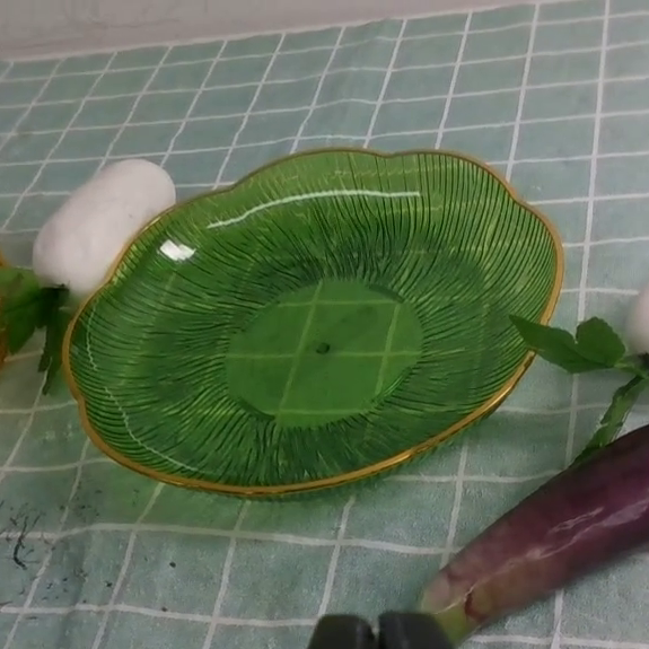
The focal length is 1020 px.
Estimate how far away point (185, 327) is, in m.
0.56
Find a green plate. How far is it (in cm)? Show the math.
Position in the image: (292, 340)
Opposite edges: (82, 424), (547, 222)
Size in the image = sqrt((547 - 82)**2 + (424 - 222)**2) = 507 px
Physical size ~ 24.6 cm
Distance from the camera = focal length * physical size / size in the image = 1020 * 24.6 / 507 = 49.5 cm
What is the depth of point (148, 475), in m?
0.45
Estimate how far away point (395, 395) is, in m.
0.50
